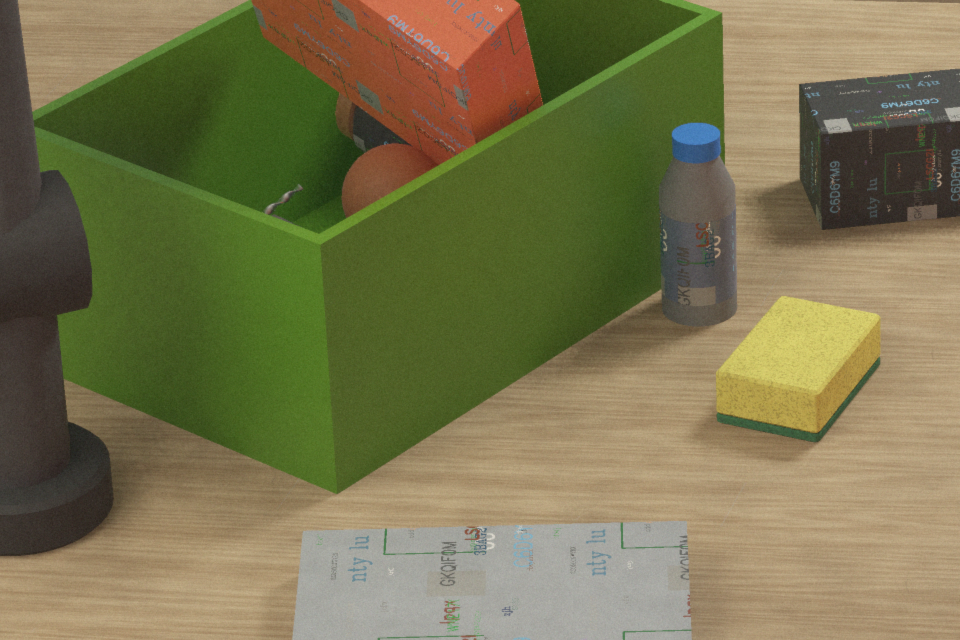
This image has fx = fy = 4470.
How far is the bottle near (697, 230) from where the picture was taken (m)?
2.79 m.

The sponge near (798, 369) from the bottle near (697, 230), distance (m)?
0.14 m.

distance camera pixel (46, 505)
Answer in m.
2.61 m.

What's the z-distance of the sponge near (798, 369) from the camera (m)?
2.70 m.

